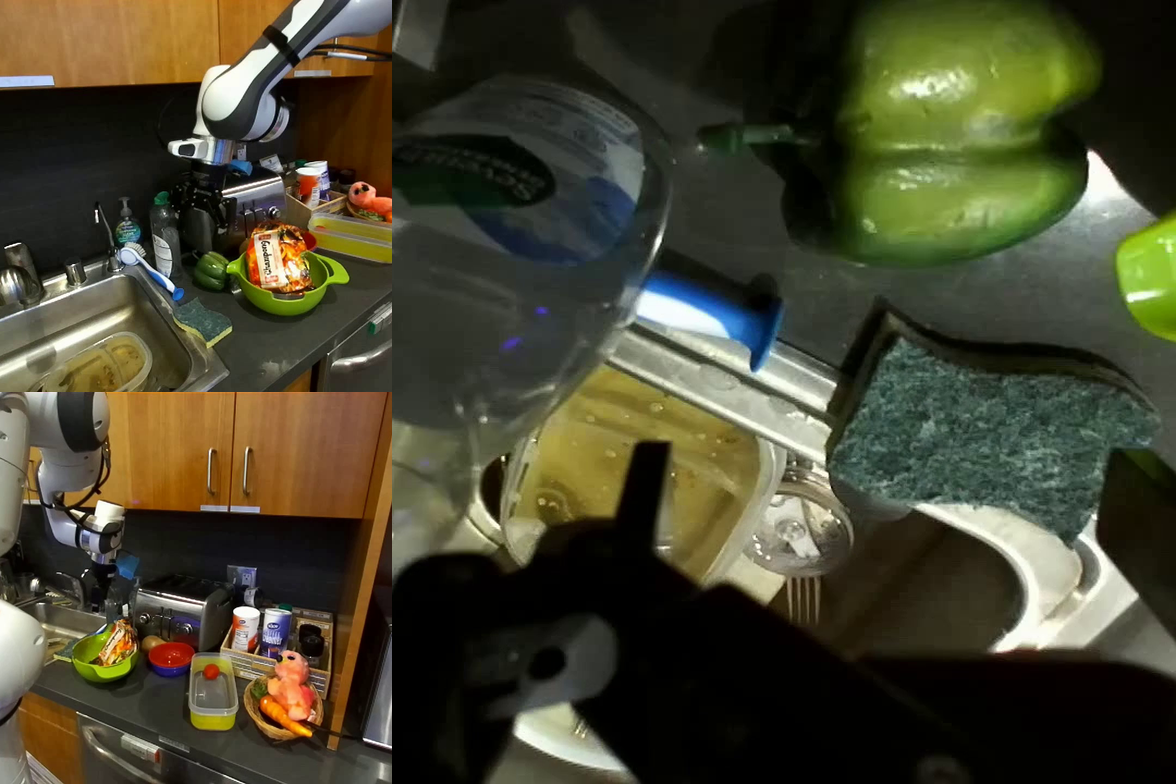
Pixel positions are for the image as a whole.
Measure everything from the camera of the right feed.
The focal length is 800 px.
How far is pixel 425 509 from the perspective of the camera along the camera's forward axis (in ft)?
0.445

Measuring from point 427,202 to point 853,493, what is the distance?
0.369m

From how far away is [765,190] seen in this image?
29.4 cm

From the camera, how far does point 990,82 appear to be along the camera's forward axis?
19.6 centimetres

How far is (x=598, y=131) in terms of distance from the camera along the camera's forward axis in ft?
0.789

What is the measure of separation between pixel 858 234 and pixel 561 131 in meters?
0.093

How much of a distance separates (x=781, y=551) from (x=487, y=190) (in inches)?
16.46

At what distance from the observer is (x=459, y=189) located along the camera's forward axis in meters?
0.179

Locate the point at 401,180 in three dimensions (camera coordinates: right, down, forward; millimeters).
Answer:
(-87, -48, 177)

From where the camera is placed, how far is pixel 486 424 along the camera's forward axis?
0.156 meters

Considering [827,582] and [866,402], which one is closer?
[866,402]

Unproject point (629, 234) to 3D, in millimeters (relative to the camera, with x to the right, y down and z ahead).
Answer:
(-42, -42, 213)

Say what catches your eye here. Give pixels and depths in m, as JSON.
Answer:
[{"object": "green pepper", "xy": [964, 118], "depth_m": 0.198}]

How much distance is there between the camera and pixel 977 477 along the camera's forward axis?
0.331 metres

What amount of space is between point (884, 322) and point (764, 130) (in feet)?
0.399

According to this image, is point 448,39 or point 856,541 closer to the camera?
point 448,39

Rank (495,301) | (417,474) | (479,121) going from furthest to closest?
(479,121), (495,301), (417,474)

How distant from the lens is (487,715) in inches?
4.04
